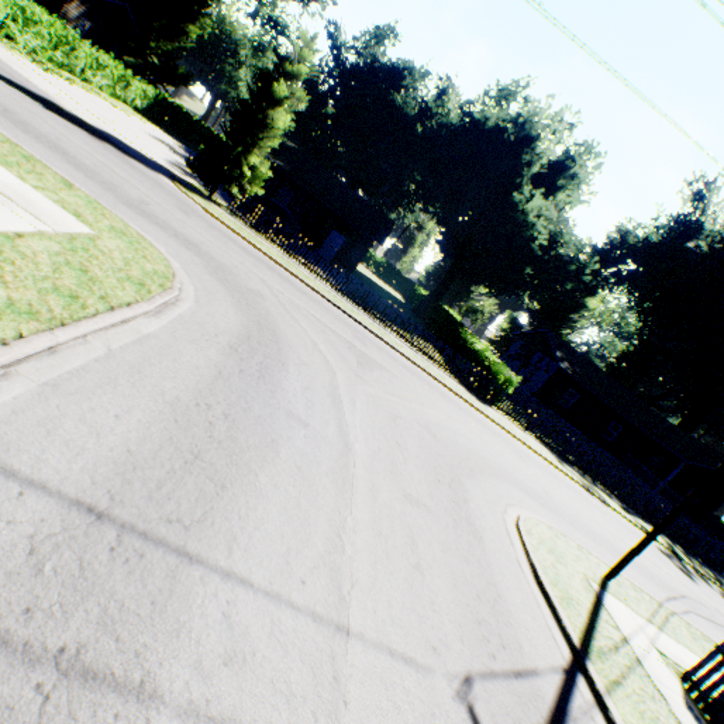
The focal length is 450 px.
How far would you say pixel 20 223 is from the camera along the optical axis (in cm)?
691

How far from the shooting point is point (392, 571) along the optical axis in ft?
19.9

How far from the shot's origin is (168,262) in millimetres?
9936

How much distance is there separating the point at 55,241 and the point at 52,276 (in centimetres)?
138

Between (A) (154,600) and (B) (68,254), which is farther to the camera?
(B) (68,254)

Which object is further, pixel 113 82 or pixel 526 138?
pixel 526 138

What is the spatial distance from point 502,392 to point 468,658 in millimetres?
20103

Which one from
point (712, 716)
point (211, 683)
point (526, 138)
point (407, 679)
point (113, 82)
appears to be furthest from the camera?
point (526, 138)

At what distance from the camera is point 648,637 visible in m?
10.3

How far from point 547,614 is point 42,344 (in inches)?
345

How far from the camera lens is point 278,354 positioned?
9.95 metres

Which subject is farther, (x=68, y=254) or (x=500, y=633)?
(x=68, y=254)

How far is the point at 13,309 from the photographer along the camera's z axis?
509cm

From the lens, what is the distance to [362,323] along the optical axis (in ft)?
66.5

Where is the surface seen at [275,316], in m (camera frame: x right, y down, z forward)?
(-2.41, -1.29, 12.32)

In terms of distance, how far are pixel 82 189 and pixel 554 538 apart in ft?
47.1

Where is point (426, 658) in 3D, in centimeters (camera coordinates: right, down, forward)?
(69, 322, 512)

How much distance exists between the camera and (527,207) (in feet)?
111

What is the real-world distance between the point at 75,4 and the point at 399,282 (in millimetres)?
45457

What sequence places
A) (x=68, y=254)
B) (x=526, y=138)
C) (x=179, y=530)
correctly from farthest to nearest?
(x=526, y=138) → (x=68, y=254) → (x=179, y=530)

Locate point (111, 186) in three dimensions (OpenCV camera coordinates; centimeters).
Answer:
(-724, -508, 1251)

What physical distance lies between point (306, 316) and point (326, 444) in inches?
299

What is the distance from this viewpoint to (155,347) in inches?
266
